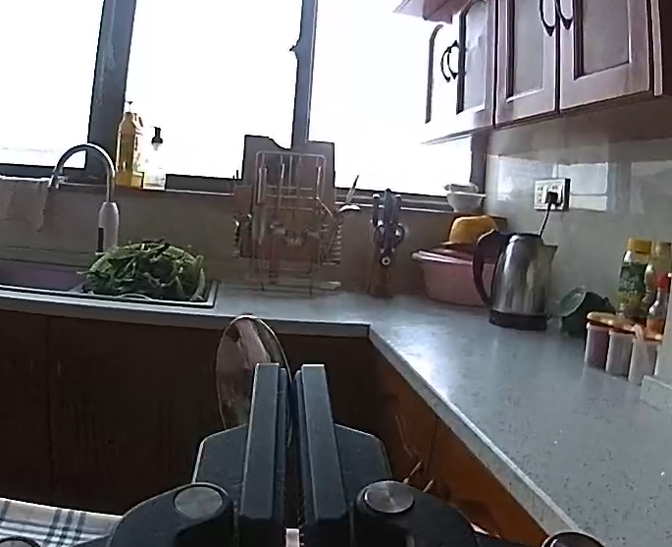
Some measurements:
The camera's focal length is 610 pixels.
Prompt: Is the spot at x=178, y=295 farther from the camera than the spot at x=7, y=310, or is it the other way around?
Response: the spot at x=178, y=295

Prompt: Is the spot at x=526, y=32 farther from the camera than the spot at x=478, y=90, or is it the other way around?
Response: the spot at x=478, y=90

Prompt: Is the spot at x=1, y=207 farther from the camera than the spot at x=177, y=403, or is it the other way around?
Response: the spot at x=1, y=207

Prompt: Distance of the spot at x=632, y=363 from the lens?
Response: 3.1 feet

Prompt: From the spot at x=632, y=363, how far is the spot at x=478, y=90?
Response: 2.7 feet

Prompt: Q: distance between the spot at x=7, y=310 and the spot at x=526, y=32?
Response: 4.3 feet

Prompt: How far do you reckon the spot at x=178, y=295 is from the spot at x=177, y=403?
Response: 0.9 feet

